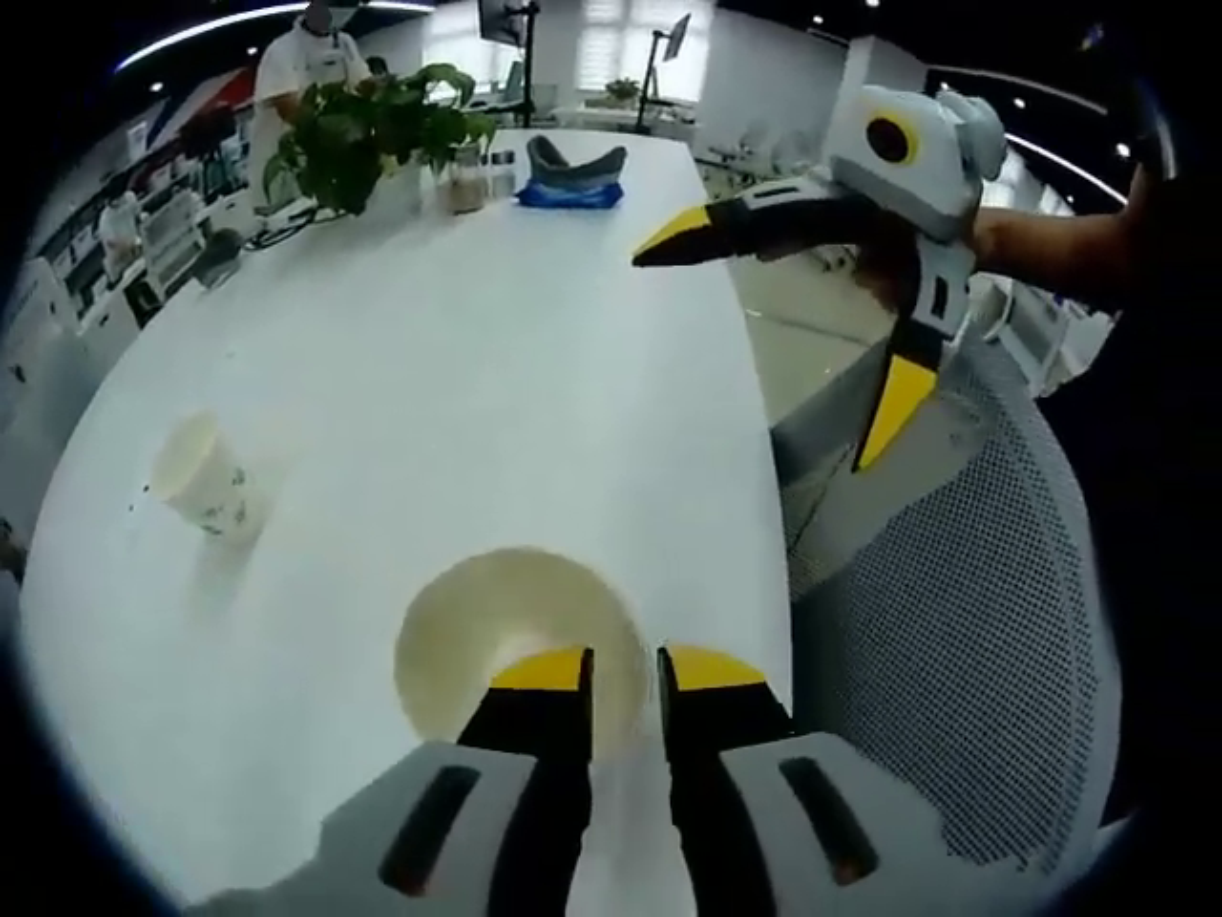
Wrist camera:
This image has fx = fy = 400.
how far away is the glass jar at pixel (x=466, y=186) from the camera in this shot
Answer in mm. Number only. 533
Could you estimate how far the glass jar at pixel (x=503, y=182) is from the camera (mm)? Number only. 594
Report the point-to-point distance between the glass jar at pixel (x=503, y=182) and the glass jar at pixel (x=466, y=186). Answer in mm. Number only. 89
